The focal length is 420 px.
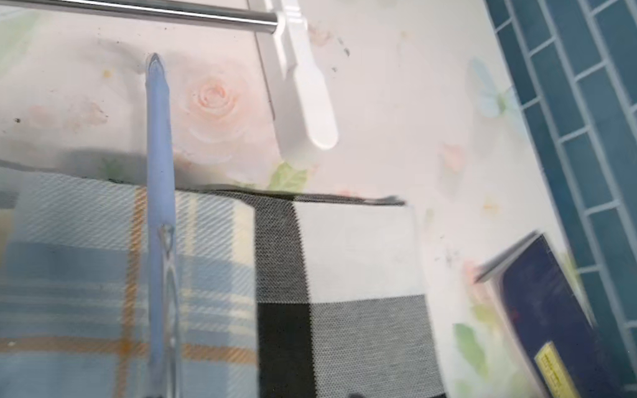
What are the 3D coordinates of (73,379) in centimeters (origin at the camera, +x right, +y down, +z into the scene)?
(-13.3, 9.1, 21.4)

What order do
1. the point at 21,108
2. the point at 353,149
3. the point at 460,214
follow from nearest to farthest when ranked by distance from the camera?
the point at 21,108, the point at 353,149, the point at 460,214

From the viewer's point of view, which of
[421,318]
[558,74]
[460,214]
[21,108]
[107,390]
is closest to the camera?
[107,390]

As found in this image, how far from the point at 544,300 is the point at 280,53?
36.6cm

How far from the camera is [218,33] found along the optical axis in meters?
0.361

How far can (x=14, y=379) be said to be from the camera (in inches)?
7.85

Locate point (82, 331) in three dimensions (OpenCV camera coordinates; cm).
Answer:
(-13.2, 6.9, 22.0)

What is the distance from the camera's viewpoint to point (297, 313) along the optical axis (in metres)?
0.315

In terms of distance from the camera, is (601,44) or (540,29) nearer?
(601,44)

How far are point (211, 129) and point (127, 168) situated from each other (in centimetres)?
7.6

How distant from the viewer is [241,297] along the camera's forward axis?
259 millimetres

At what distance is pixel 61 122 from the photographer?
0.875 feet

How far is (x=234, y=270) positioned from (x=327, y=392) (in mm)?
114

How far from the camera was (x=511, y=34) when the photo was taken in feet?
2.178

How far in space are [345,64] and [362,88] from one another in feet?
0.096

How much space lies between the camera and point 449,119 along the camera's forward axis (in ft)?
1.684

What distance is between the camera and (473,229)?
477 mm

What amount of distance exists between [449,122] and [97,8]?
0.391 metres

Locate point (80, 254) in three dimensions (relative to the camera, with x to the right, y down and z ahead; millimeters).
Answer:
(-137, 30, 224)

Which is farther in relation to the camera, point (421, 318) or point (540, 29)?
point (540, 29)

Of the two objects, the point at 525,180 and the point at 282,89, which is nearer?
the point at 282,89

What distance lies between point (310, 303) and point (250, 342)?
0.075 meters

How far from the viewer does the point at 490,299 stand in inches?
17.85
